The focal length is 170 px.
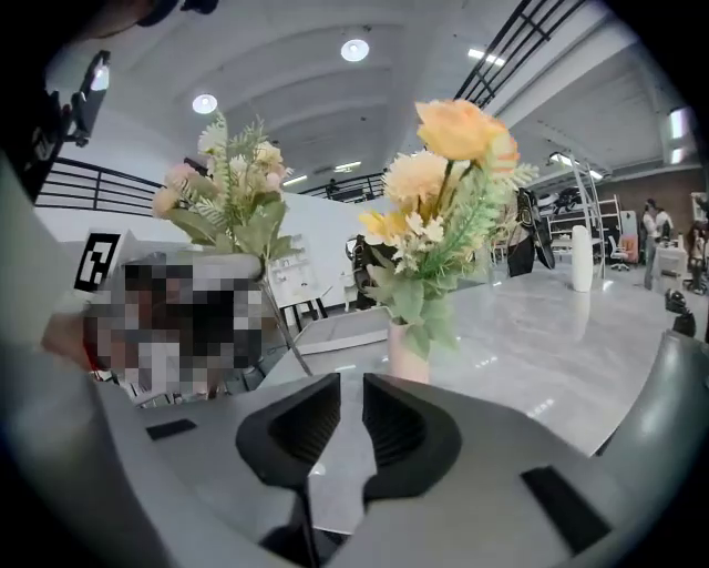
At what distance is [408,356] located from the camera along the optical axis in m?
0.19

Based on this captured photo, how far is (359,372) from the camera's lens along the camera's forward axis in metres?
0.32

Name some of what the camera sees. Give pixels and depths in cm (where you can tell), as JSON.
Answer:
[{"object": "tall white bottle-shaped vase", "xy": [581, 257]}, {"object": "small pink vase", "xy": [408, 351], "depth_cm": 19.0}]

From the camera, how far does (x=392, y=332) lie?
0.20 metres
